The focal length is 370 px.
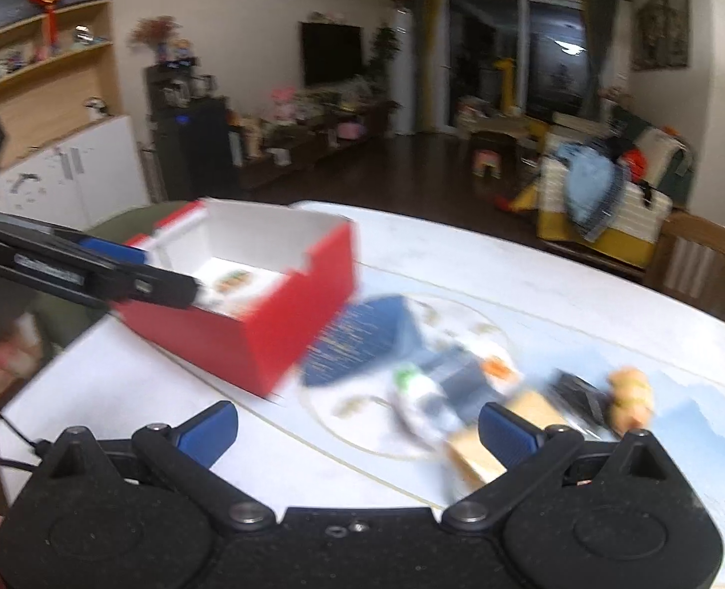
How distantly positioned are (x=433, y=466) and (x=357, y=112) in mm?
3829

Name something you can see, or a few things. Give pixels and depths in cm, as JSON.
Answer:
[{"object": "bench", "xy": [143, 406], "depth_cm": 34.6}]

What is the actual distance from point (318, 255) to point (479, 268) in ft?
0.89

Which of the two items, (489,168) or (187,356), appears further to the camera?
(489,168)

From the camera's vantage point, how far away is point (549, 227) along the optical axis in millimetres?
1739

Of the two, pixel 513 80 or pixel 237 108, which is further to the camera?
pixel 513 80

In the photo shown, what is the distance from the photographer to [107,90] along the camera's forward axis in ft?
5.06

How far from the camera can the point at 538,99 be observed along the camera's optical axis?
373.4cm

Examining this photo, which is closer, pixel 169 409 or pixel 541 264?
pixel 169 409

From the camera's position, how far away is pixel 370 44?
11.845 ft

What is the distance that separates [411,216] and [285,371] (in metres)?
2.15

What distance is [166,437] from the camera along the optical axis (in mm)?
83

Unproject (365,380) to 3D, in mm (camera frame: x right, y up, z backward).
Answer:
(3, -87, -374)

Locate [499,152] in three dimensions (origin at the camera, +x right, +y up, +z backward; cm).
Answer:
(127.0, 134.0, -315.9)

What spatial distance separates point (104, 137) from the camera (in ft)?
4.83

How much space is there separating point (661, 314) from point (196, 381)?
64.7cm

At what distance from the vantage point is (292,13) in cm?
257.1

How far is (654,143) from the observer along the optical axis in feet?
4.81
